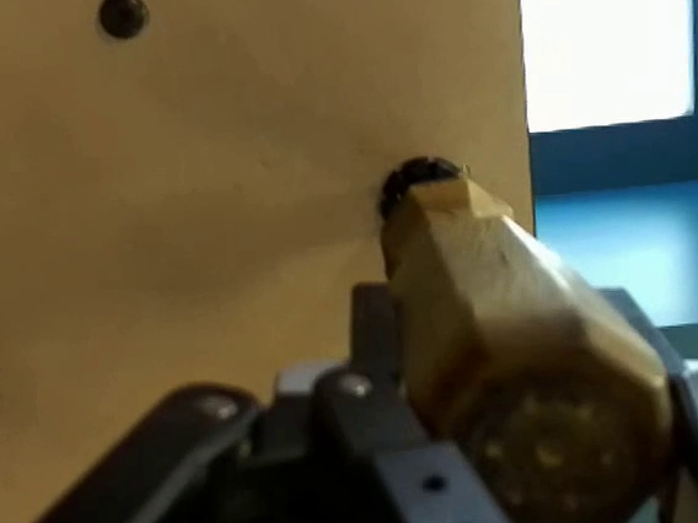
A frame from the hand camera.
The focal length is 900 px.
**how far away is the spot at (166, 437) from the camera in this shot
Use a full sentence.**
Seen from the camera, the spot at (166, 437) lies at a depth of 11.2 centimetres.

**What distance separates the spot at (427, 58) from the camera? Use a full sentence.**
The estimated depth of the spot at (427, 58) from the camera is 27.2 centimetres.

**what is distance of the handle at (525, 328) to the camera
Use a full sentence.**
The distance from the camera to the handle at (525, 328) is 12.1 centimetres.

**Quick sanity check: the spot at (65, 332) more than 66 centimetres out from the camera? Answer yes or no.**
No.

**the depth at the spot at (481, 323)? Use a full sentence.**
The camera depth at the spot at (481, 323) is 12.3 centimetres.

**Is it the case that the spot at (692, 152) is closer to the camera than the spot at (338, 174)? Answer yes or no.**
No.

**Tell me the distance between the camera and the spot at (692, 313). Use a full sentence.**
The camera depth at the spot at (692, 313) is 206.6 centimetres.

